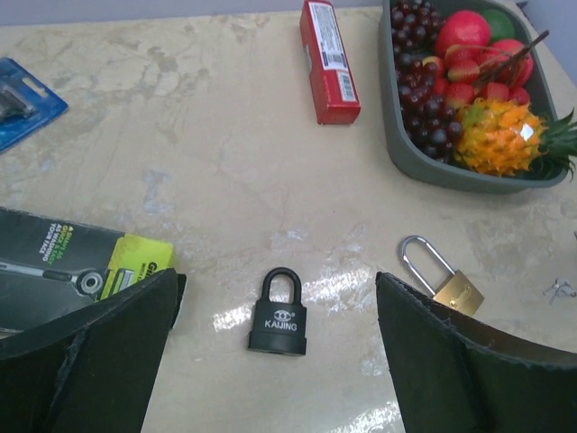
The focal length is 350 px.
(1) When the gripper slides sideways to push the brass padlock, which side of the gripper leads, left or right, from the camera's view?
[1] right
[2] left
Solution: 1
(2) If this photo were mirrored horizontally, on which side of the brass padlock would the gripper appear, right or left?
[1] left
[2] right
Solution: 2
